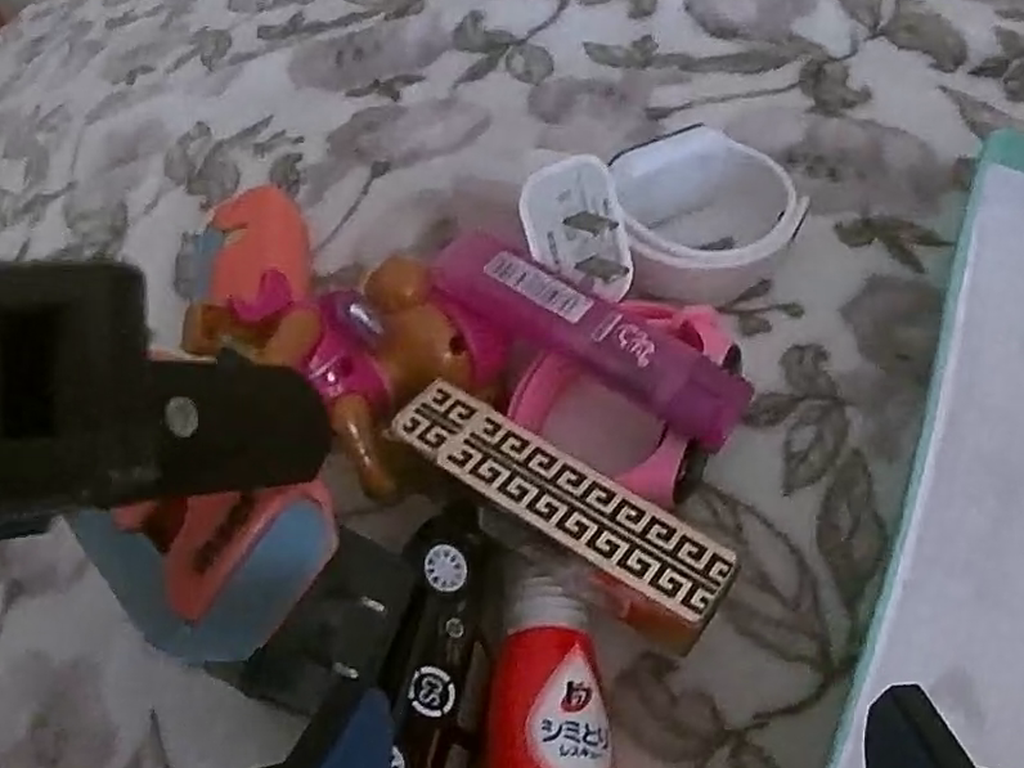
Is the black charger more or less of a hazard to an arm working on the right side of the view than to one on the left?
Answer:
less
If a tape measure were stretched from the black charger to the white plug adapter, which way would it unroll in the image, left or right?
Answer:
right
A horizontal line sweeps down the photo from the top edge. Which of the black charger or the white plug adapter does it touch first?
Answer:
the white plug adapter
